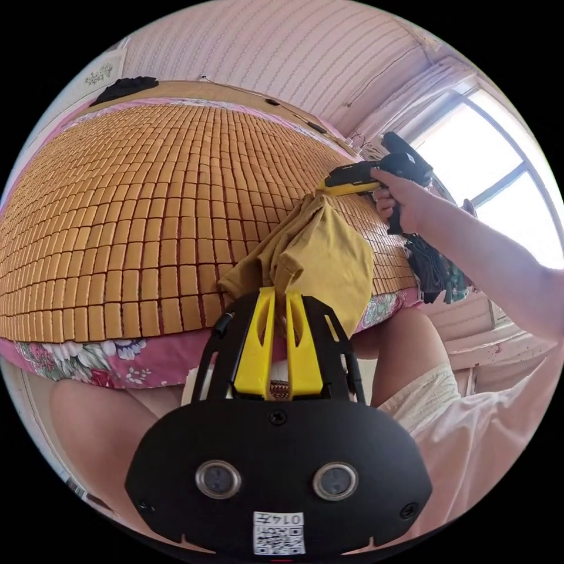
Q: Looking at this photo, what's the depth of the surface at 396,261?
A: It's roughly 0.493 m from the lens.
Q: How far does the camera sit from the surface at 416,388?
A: 0.219 m, roughly.
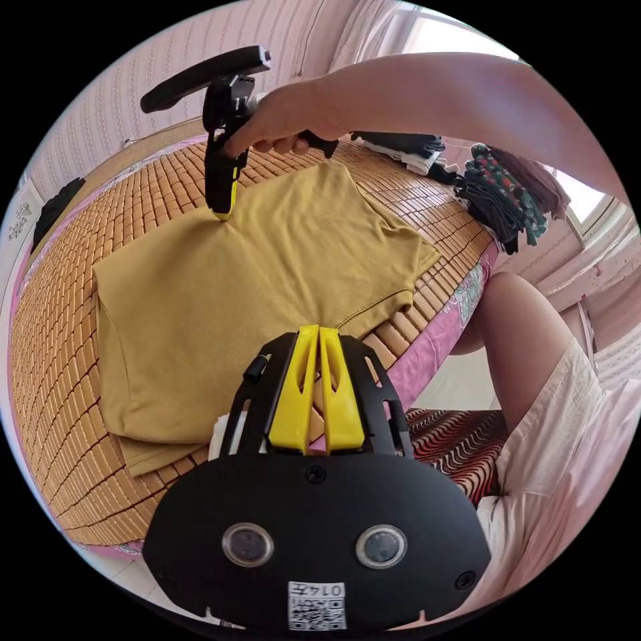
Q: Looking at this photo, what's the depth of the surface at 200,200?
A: It's roughly 0.230 m from the lens.
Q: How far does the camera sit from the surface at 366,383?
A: 0.081 m, roughly.
